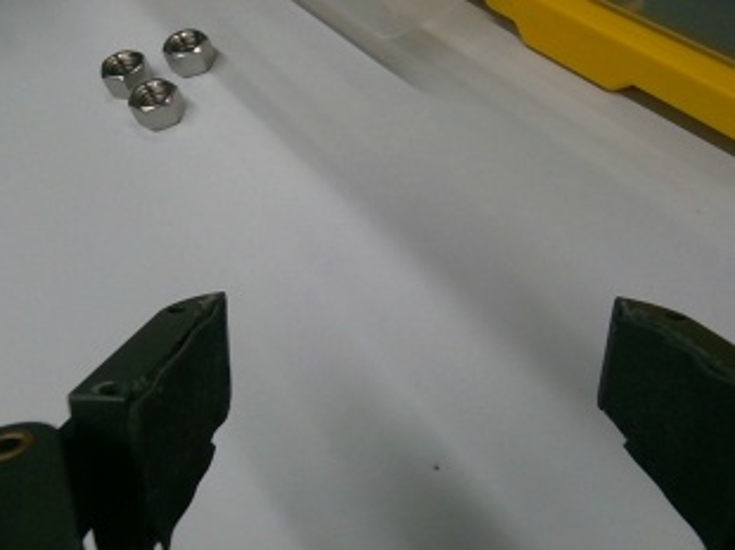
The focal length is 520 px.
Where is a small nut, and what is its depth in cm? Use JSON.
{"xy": [188, 50], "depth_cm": 24.7}
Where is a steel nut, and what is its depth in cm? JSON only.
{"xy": [126, 72], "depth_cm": 24.4}
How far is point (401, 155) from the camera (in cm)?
21.1
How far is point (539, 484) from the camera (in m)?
0.142
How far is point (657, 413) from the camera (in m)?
0.082
